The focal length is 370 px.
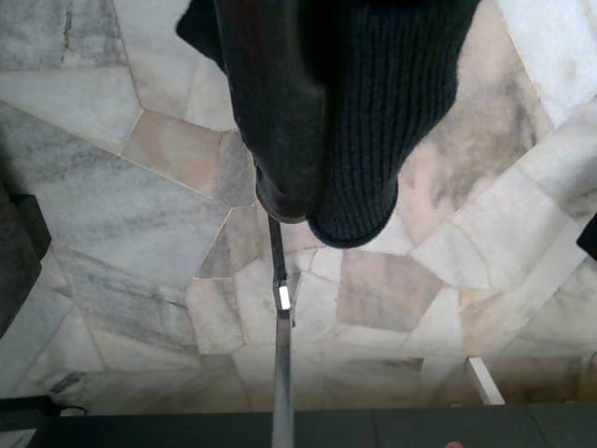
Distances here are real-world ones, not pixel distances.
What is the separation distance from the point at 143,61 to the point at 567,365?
1236mm

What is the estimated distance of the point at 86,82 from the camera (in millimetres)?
576

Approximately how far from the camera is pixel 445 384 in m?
1.010

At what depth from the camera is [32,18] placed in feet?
1.753

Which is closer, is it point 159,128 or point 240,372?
point 159,128

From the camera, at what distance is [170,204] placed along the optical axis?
0.699 m

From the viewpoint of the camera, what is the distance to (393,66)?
0.071 metres

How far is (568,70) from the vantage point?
59.9 cm

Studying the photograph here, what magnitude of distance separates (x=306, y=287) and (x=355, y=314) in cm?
14.1

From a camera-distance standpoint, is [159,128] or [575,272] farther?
[575,272]

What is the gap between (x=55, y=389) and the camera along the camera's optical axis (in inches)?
36.19

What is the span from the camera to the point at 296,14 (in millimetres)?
66

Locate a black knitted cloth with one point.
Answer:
[392, 111]

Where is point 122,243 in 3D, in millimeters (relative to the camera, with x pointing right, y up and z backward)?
(-346, -26, -737)

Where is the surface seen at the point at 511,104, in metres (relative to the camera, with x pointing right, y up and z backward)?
(0.360, 0.212, -0.624)

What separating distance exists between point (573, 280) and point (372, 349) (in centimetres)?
49.2

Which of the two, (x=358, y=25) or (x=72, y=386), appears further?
(x=72, y=386)

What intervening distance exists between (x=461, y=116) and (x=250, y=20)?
65.1 centimetres
